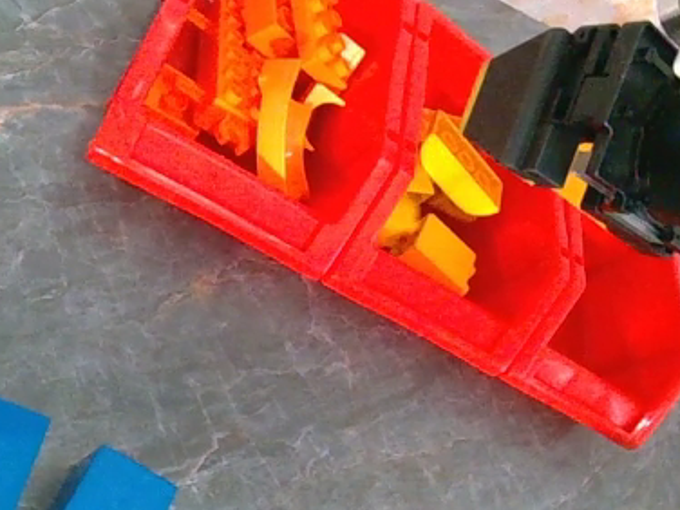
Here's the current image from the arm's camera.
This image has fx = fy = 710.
Of point <615, 445> and point <8, 66>, the more remote from the camera is point <615, 445>.
The photo places point <521, 275> at a depth of 40.2 cm.
When point <599, 205> and point <89, 80> are compared by distance to the camera, the closer is point <599, 205>.
Point <615, 445> lies at a distance from point <521, 275> of about 16.2 cm.
